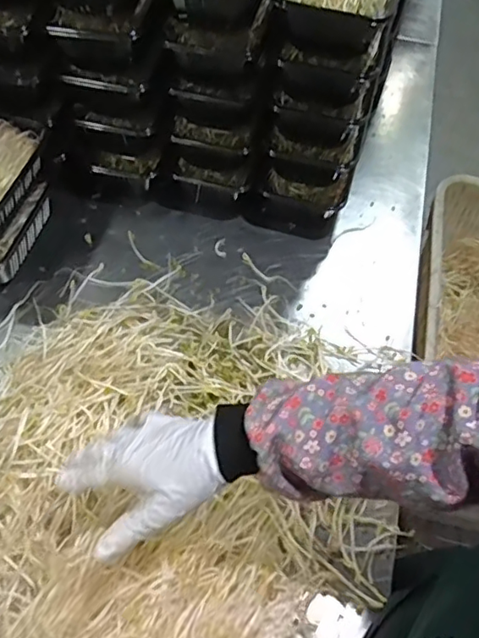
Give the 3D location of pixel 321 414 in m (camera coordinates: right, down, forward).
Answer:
(0.060, 0.069, 0.417)

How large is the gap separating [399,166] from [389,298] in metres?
0.24

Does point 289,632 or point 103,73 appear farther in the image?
point 103,73

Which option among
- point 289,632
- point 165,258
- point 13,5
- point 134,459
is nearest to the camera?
point 134,459

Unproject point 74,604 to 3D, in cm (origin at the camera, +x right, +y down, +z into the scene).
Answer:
(-13.7, 23.6, 49.6)

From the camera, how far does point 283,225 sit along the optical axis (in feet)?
2.56

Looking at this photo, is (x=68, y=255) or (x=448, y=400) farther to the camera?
(x=68, y=255)

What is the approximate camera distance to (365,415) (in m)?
0.39

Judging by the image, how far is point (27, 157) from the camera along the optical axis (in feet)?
2.19

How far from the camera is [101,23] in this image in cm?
59.7

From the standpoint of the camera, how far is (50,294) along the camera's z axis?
2.328 feet

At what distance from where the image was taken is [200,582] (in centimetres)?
53.0

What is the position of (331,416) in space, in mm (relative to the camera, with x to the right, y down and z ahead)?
(65, 68, 403)

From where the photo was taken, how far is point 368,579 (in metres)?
0.56

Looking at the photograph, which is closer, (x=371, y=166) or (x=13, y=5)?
(x=13, y=5)

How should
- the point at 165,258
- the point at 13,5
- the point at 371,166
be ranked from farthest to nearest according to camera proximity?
the point at 371,166
the point at 165,258
the point at 13,5

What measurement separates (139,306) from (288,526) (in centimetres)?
30.1

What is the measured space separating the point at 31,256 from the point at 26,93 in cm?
20.3

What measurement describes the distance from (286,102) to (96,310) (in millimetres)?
330

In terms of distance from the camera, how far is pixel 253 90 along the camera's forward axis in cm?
63.3

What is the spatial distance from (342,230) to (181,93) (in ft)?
0.92

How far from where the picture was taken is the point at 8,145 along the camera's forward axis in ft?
2.19

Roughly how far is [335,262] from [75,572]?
0.46 m
